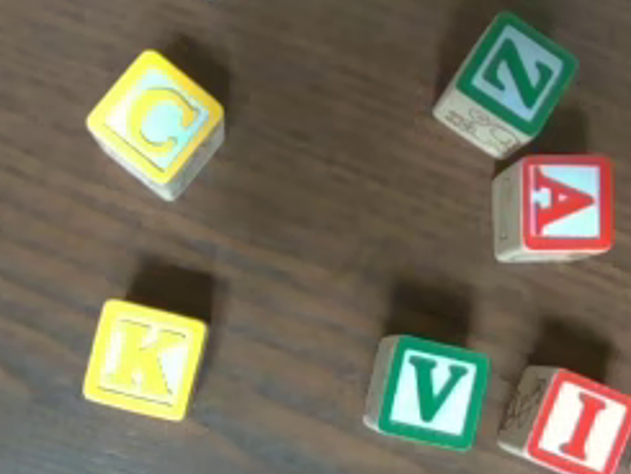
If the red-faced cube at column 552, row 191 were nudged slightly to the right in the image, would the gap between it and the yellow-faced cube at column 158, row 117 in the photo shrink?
no
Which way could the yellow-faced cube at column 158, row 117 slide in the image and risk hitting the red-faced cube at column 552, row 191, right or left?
right
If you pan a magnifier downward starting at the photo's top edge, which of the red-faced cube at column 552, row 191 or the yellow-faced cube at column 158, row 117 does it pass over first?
the yellow-faced cube
